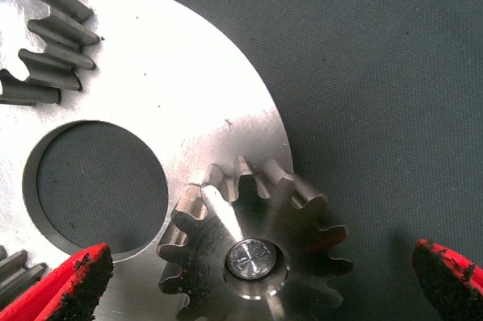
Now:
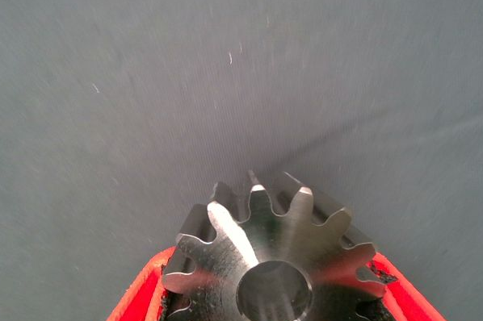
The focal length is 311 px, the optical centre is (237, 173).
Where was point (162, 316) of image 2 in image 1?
on the gripper
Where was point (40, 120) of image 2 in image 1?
out of view
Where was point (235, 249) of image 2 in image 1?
moved
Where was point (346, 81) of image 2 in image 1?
out of view
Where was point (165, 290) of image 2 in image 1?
on the gripper
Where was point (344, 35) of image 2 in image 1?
out of view
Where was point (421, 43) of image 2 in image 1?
out of view
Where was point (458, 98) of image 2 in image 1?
out of view
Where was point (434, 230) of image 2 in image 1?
out of view
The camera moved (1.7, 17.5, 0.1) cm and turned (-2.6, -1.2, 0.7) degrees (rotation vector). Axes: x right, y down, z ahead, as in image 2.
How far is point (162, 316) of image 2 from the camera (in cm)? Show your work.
In image 1: it moves with the camera, so can't triangulate
Depth ≈ 6.8 cm
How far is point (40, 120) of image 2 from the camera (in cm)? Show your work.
In image 1: out of view, so can't triangulate
Depth ≈ 12.6 cm
